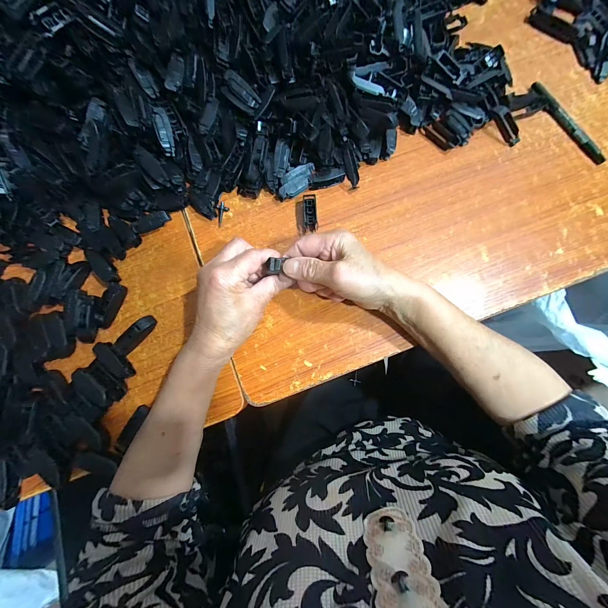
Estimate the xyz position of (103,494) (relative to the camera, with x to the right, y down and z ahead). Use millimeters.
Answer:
(-191, 181, 255)

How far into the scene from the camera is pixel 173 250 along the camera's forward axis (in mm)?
347

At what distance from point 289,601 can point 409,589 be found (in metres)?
0.077

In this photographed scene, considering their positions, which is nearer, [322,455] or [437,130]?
[322,455]

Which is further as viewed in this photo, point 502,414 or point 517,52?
point 517,52

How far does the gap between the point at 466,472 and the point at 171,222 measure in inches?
16.62

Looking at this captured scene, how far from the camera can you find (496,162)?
0.353m

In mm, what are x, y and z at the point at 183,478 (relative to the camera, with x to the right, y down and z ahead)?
(-121, 175, 268)

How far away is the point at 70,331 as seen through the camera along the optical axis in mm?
323

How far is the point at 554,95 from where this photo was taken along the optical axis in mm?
367

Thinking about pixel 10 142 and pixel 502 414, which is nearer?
pixel 502 414

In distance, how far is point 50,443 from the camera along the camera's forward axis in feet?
0.978

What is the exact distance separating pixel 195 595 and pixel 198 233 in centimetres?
36.7

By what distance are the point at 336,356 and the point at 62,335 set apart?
326 mm

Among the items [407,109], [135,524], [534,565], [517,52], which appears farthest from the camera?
[517,52]

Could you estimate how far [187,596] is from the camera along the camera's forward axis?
22.6cm

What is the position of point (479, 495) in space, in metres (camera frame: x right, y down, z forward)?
(0.136, 0.149, 0.208)

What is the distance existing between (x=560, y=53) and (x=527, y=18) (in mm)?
71

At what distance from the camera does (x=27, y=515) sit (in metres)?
0.588

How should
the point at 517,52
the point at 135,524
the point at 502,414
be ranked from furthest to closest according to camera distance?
the point at 517,52 > the point at 502,414 > the point at 135,524

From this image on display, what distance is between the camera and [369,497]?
9.22 inches

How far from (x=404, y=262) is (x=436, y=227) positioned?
65mm

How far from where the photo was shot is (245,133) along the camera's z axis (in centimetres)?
34.0
